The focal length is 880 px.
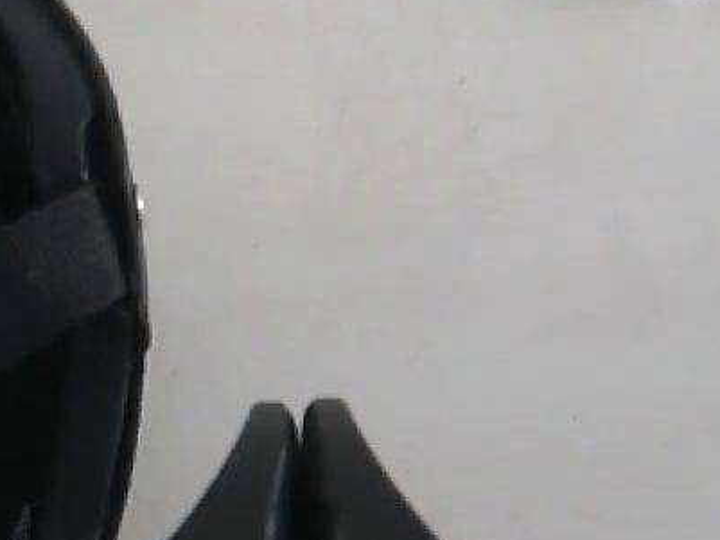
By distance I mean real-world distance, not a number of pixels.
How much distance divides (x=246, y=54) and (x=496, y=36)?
11.4 centimetres

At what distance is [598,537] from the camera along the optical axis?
340mm

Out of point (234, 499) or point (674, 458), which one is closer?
point (234, 499)

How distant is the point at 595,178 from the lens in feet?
1.27

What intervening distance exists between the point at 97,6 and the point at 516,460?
25.0 centimetres

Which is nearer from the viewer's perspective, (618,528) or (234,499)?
(234,499)

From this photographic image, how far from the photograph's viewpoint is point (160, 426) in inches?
12.56

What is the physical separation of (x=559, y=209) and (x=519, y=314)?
0.171ft

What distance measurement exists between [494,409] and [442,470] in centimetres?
3.2

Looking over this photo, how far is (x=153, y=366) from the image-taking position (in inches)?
12.79

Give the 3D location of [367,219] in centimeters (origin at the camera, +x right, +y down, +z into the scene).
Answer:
(0.3, -2.1, 36.0)

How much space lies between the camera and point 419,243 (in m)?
0.36

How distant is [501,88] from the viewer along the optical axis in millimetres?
393

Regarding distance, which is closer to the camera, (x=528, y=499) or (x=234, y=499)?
(x=234, y=499)

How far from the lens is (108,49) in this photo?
35.9cm

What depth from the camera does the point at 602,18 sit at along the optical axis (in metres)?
0.42

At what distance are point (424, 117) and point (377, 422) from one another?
133mm

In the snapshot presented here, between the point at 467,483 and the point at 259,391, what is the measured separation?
84 millimetres

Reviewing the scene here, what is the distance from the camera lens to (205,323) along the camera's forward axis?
33.4 cm

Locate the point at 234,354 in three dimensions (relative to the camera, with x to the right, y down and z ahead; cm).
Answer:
(-4.7, 3.2, 33.3)

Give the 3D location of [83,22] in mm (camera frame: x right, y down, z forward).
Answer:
(-115, -104, 360)
